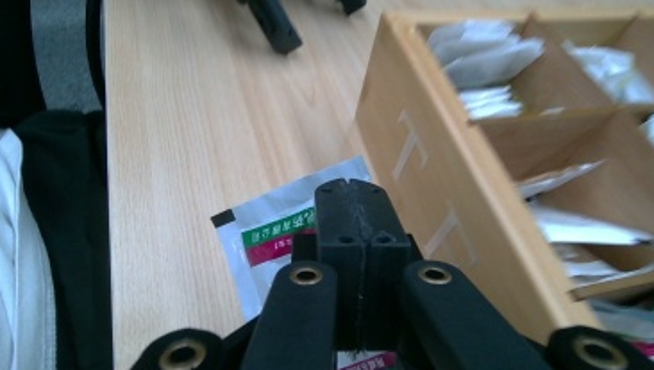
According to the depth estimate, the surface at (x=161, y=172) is 0.21 m from the camera.
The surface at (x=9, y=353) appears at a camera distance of 0.16 m.
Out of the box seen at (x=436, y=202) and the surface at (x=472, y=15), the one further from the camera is the surface at (x=472, y=15).
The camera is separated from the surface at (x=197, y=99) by 0.24 m.
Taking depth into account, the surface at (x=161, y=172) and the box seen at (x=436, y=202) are 0.14 m apart.
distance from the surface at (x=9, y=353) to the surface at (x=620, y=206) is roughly 0.27 m
